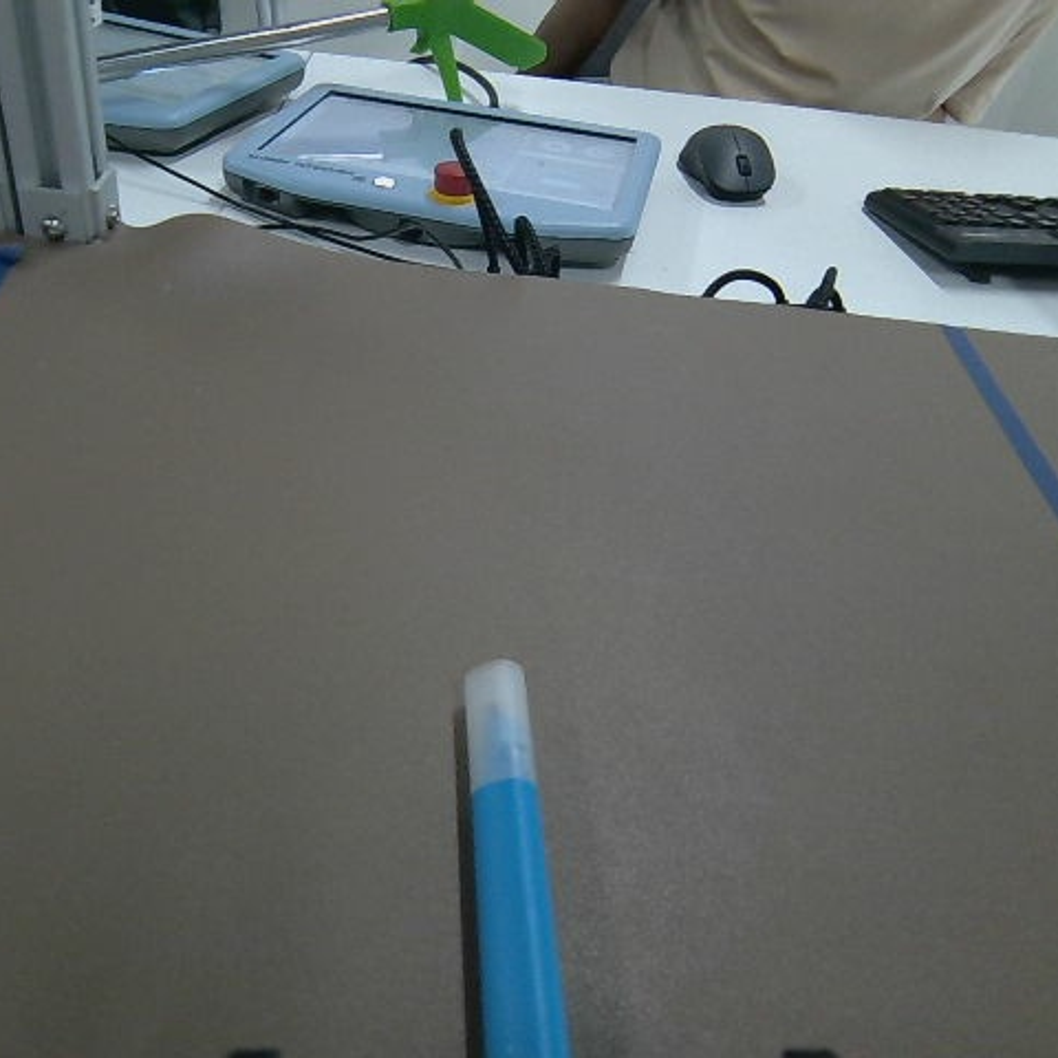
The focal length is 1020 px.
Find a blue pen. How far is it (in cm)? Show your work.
Position in the image: (519, 959)
Opposite edges: (475, 864), (546, 857)
Size in pixels = √((546 - 475)² + (864 - 857)²) = 71 px
Actual size ≈ 1.5 cm
Distance from the camera = focal length · actual size / size in pixels = 1020 · 1.5 / 71 = 21.5 cm
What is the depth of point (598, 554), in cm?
30.6
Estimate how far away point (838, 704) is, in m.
0.27
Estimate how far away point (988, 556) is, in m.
0.32
